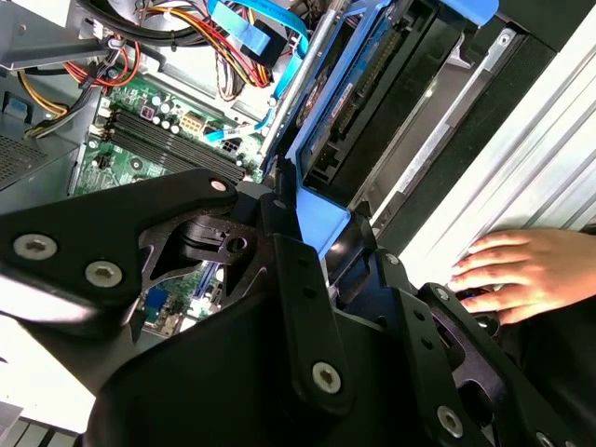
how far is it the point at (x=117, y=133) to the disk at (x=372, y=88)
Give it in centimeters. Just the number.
29.0

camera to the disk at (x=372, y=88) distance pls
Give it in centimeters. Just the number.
14.2

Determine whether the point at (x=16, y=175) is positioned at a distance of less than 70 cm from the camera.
Yes

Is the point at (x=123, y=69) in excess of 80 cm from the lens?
No

